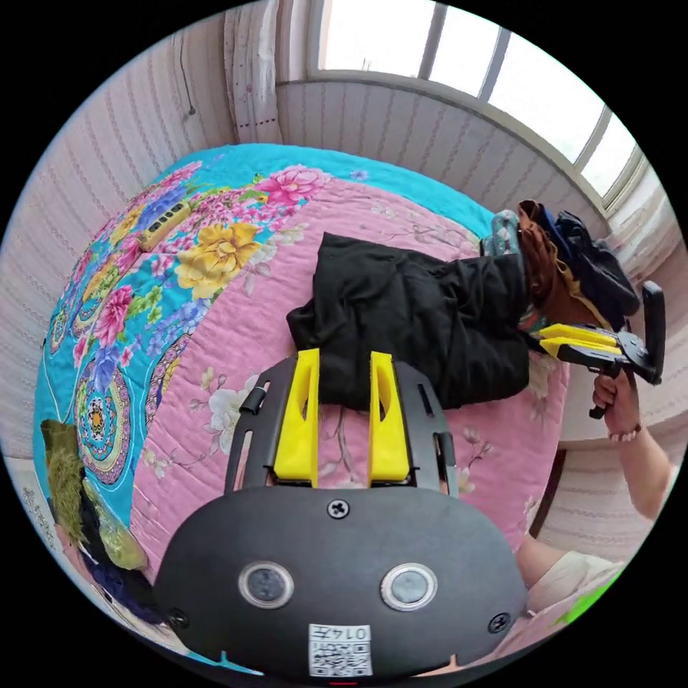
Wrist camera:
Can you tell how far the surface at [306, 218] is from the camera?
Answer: around 48.6 cm
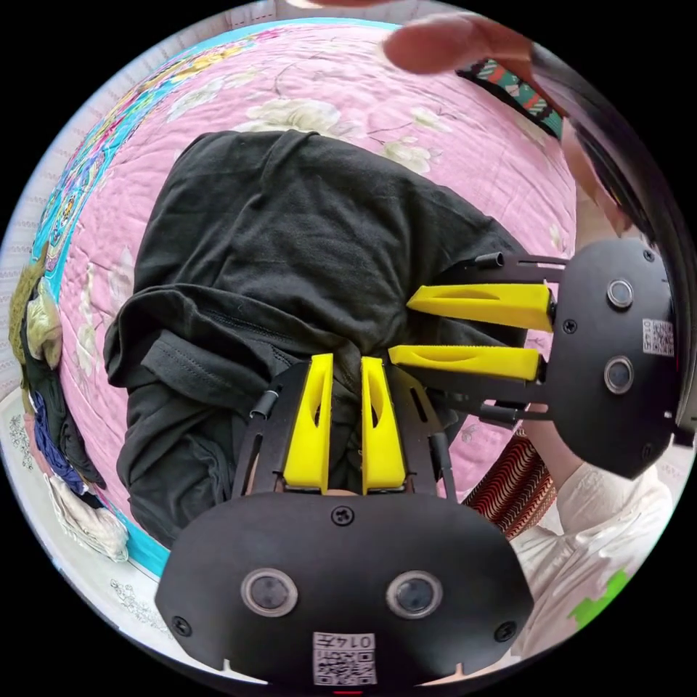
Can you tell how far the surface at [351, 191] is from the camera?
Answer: around 14.9 cm
